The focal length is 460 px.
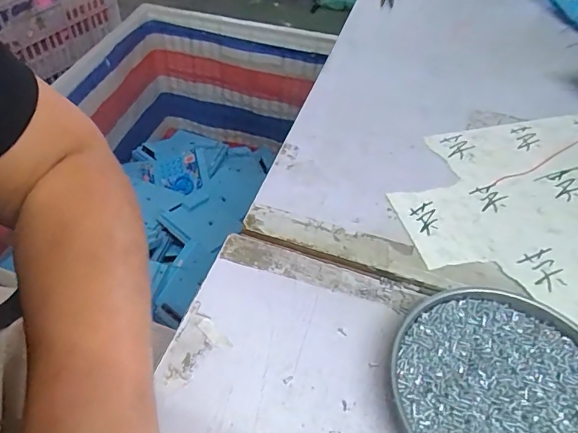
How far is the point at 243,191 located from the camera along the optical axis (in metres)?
1.074

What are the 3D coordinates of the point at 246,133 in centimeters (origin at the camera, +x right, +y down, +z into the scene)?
(-12.6, -24.8, 135.6)

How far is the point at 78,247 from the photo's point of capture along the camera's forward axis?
0.243 meters

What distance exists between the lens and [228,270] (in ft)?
1.164

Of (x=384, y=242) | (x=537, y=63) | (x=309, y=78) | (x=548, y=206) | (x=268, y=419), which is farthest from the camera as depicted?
(x=309, y=78)

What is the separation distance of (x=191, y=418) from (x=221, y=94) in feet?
3.679

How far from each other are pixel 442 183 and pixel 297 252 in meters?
0.151

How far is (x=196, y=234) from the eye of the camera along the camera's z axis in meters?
0.929

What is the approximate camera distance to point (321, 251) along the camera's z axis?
363 millimetres

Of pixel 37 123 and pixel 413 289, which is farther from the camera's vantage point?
pixel 413 289

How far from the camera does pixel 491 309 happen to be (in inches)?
12.99

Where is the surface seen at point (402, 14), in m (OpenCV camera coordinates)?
(0.157, -0.282, 0.650)

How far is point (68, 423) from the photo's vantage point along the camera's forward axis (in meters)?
0.182

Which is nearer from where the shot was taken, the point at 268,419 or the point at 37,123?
the point at 37,123

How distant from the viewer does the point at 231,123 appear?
1350 mm

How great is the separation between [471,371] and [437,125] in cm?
26.1

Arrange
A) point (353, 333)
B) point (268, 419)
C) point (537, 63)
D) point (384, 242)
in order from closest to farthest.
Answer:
1. point (268, 419)
2. point (353, 333)
3. point (384, 242)
4. point (537, 63)

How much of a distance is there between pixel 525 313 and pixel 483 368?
0.050 m

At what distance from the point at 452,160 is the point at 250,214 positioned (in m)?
0.200

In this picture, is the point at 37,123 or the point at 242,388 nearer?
the point at 37,123

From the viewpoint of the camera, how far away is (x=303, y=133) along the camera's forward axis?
1.456 feet

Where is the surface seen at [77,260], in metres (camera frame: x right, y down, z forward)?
(-0.113, 0.023, 0.238)

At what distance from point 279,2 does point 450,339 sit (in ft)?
6.550
